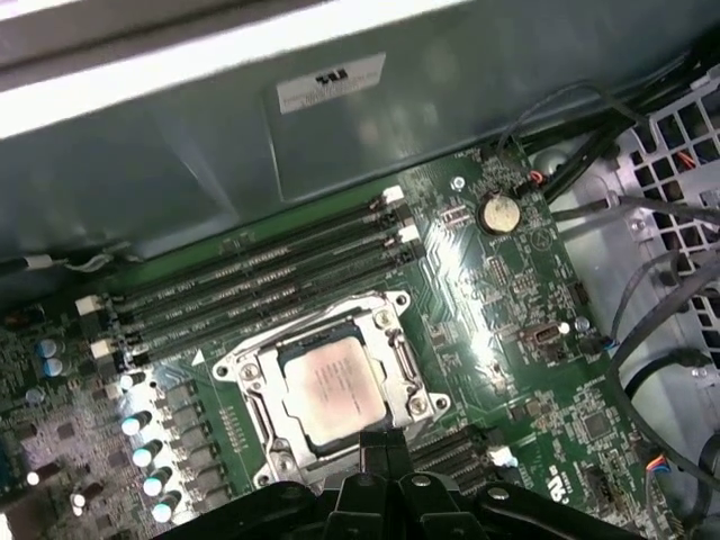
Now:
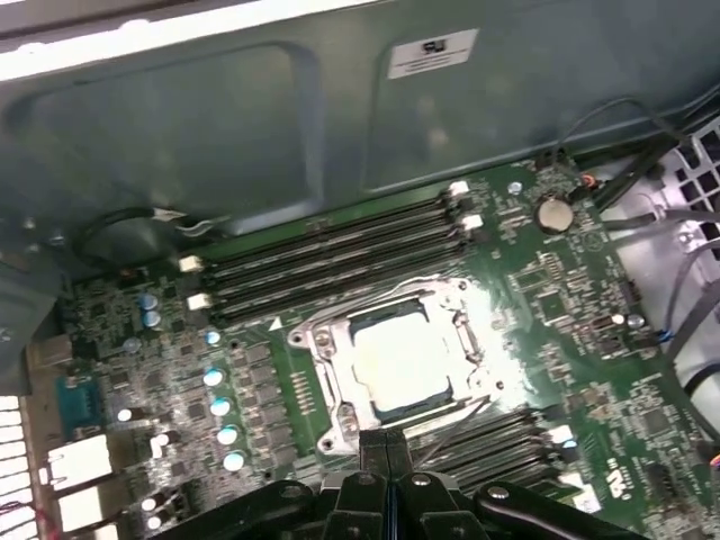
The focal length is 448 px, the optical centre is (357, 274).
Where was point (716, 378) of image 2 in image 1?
[660, 374]
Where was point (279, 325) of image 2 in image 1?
[202, 359]
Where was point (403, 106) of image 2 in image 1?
[309, 131]
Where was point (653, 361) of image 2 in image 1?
[597, 365]
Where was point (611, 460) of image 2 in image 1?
[552, 467]
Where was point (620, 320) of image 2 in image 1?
[566, 329]
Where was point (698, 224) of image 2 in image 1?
[650, 212]
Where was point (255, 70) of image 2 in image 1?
[90, 132]
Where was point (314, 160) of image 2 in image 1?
[214, 189]
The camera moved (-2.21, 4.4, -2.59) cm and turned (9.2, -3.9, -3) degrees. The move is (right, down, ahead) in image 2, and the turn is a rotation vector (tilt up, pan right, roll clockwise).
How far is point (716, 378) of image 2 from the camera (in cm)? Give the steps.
Same point in image 1: (660, 374)
Lens distortion: small
Without the rotation = (660, 374) rotated by (-9.2, 3.9, 3) degrees = (717, 479)
Parallax in y = 479 − 378 = 101 px
Pixels from centre = 479 − 274 = 205 px
Depth = (focal length × move down − pixels from centre × move ahead) ÷ parallax = (448 × 4.4 − 205 × (-2.59)) ÷ 101 = (1971.2 − (-530.95)) ÷ 101 = 2502.15 ÷ 101 = 24.8 cm
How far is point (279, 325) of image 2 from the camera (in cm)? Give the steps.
Same point in image 1: (202, 359)
Lens distortion: small
Without the rotation = (202, 359) rotated by (-9.2, 3.9, 3) degrees = (223, 426)
Parallax in y = 426 − 325 = 101 px
Pixels from centre = 426 − 274 = 152 px
Depth = (focal length × move down − pixels from centre × move ahead) ÷ parallax = (448 × 4.4 − 152 × (-2.59)) ÷ 101 = (1971.2 − (-393.68)) ÷ 101 = 2364.88 ÷ 101 = 23.4 cm
